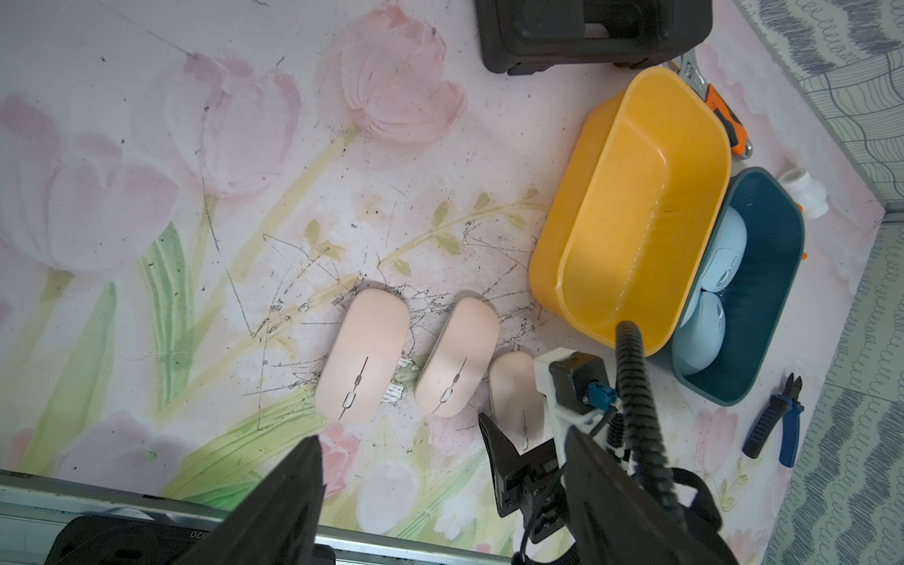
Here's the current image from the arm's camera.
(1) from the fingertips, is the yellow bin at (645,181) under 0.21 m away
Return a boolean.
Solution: false
